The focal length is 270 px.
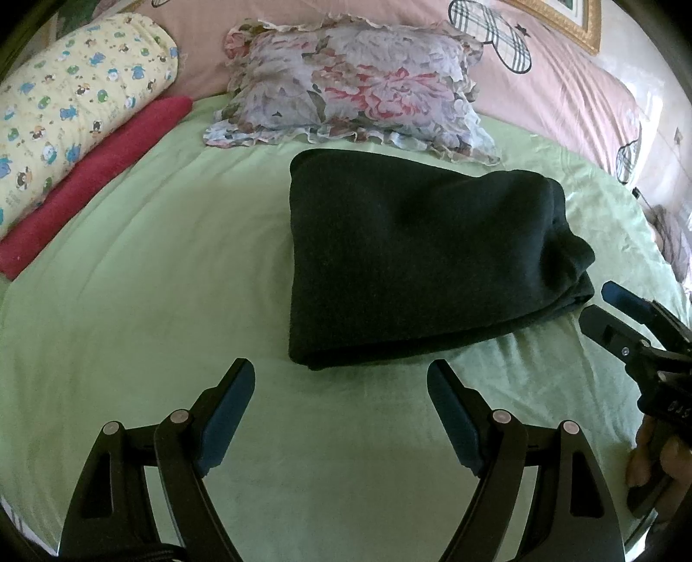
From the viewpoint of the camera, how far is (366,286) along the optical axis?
0.12m

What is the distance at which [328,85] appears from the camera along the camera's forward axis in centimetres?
29.8

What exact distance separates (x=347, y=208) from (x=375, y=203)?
0.73 inches

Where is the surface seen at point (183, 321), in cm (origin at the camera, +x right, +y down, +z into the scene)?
(-10.6, 2.0, 15.8)

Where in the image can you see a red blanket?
(86, 182)

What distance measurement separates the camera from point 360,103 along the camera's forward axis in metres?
0.30

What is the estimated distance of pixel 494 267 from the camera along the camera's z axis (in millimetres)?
137

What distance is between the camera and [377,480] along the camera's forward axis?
11.2 cm

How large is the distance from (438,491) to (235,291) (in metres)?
0.18

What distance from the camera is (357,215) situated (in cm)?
14.5

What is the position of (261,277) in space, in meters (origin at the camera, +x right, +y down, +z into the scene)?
(-0.056, -0.010, 0.185)

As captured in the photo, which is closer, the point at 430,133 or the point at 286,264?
the point at 286,264

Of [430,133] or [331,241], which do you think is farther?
[430,133]

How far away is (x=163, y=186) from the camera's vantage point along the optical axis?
0.820 feet

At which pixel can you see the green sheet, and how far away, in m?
(151,303), 0.163 m

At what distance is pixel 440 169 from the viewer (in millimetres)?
182

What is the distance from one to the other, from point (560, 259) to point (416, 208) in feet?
0.40

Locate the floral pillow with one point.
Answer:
(355,87)

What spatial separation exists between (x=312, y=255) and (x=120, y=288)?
0.559 ft

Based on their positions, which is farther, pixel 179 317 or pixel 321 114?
pixel 321 114
